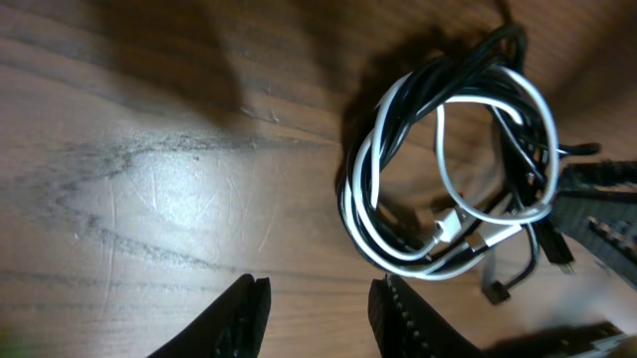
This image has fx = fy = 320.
**Question:** Does the small white plug @ (453, 228) appear on the left or right relative to the tool tip?
A) right B) left
**Answer:** A

**Question:** From the fingertips, how far forward (along the gripper axis) is the small white plug @ (453, 228)?
A) 8 centimetres B) 14 centimetres C) 5 centimetres
**Answer:** A

